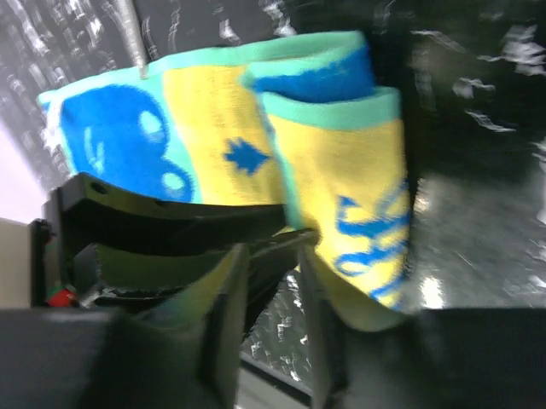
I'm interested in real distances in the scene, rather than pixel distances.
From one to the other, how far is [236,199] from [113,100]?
146mm

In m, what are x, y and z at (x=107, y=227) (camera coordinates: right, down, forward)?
(-0.075, 0.008, 0.147)

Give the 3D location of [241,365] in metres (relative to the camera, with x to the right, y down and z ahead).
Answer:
(-0.045, 0.205, 0.433)

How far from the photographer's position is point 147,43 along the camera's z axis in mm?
226

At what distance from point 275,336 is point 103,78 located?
28.0 centimetres

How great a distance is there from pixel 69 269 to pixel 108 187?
46 millimetres

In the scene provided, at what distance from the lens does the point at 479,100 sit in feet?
0.39

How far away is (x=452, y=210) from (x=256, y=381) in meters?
0.37

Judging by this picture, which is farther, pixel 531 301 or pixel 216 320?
pixel 531 301

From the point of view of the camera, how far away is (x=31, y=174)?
70.2 cm

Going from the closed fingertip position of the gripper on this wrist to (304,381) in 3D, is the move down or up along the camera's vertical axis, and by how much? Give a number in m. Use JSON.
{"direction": "down", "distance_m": 0.155}

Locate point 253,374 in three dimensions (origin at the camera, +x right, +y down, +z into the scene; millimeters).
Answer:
(-29, 210, 419)

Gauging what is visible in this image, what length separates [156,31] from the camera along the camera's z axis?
0.702 feet

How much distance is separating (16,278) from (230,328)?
0.09 m

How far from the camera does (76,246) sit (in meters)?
0.13

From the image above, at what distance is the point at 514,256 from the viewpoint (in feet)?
0.45

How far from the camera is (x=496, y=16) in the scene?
0.10 m

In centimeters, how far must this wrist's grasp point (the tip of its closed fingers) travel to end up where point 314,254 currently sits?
2.6

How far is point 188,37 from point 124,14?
66mm

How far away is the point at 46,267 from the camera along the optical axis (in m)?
0.12

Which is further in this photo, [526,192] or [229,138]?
[229,138]

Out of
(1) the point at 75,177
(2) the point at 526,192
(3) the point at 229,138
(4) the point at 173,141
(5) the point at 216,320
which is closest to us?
(5) the point at 216,320

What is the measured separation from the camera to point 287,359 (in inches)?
13.12

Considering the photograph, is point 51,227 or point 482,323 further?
point 51,227

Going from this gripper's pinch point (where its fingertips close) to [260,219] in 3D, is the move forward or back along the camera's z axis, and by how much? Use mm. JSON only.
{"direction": "forward", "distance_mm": 41}

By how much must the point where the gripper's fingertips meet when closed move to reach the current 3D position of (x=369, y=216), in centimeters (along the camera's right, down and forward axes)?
(4.4, -1.6, 0.4)

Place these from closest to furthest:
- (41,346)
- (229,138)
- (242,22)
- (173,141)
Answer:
(41,346), (242,22), (229,138), (173,141)
